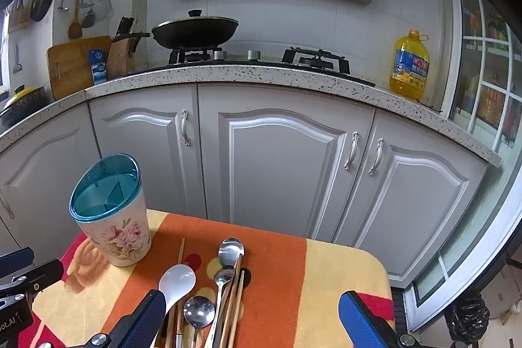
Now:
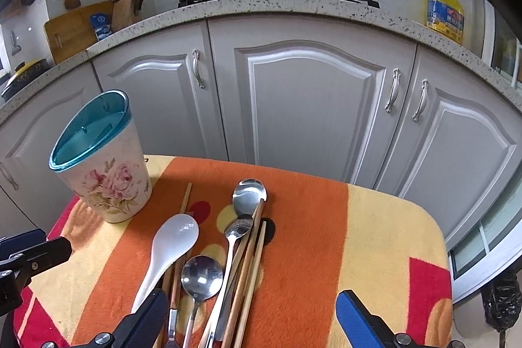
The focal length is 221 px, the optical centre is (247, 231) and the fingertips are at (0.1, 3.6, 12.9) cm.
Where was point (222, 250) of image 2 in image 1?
[212, 291]
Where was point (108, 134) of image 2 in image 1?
[127, 198]
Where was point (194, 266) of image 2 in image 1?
[194, 303]
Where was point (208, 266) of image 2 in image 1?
[204, 303]
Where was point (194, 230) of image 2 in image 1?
[193, 277]
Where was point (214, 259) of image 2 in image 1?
[207, 298]
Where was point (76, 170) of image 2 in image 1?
[98, 224]
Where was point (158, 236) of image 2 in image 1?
[162, 280]
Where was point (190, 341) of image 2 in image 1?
out of view
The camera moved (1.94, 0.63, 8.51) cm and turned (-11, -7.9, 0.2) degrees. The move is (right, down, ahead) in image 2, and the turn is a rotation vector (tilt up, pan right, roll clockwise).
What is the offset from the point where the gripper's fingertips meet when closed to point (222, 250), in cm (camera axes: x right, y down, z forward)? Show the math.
Same point in image 1: (212, 291)
Lens distortion: too large to triangulate
Estimated depth: about 22.8 cm
Right of the camera = (x - centre x) * depth / focal length = (222 - 247) * 22.8 / 221 = -2.6 cm
Down from the camera = (y - centre y) * depth / focal length = (250 - 231) * 22.8 / 221 = 2.0 cm
From the fingertips = (right, down, depth) - fingertips = (-2.6, 2.0, 22.8) - (0.1, 3.6, 12.9) = (-2.7, -1.6, 9.9) cm
Would the fingertips close on that exact spot? no
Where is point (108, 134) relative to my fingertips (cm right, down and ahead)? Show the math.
Same point in image 1: (127, 198)
Lens distortion: too large to triangulate
Estimated depth: about 17.3 cm
Right of the camera: about -14.0 cm
Down from the camera: about -9.8 cm
From the fingertips = (right, down, depth) - fingertips = (-14.0, -9.8, 17.3) - (0.1, 3.6, 12.9) = (-14.1, -13.4, 4.4) cm
Would the fingertips close on that exact spot? no
